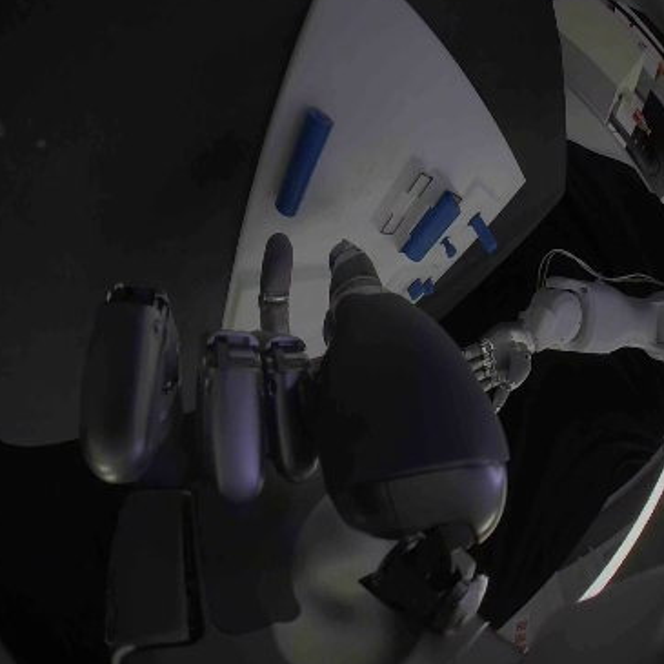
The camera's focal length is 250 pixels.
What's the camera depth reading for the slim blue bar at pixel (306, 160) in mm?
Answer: Approximately 111 mm.
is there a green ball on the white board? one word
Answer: No
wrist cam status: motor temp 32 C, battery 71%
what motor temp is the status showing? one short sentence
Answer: The motor temp is 32 C.
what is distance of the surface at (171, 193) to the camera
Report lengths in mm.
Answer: Approximately 105 mm.
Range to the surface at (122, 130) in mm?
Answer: Approximately 67 mm.
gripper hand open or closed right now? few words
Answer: open, not gripping anything
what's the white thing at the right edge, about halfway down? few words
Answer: another robot arm and hand
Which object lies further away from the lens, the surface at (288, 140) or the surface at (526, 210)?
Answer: The surface at (526, 210).
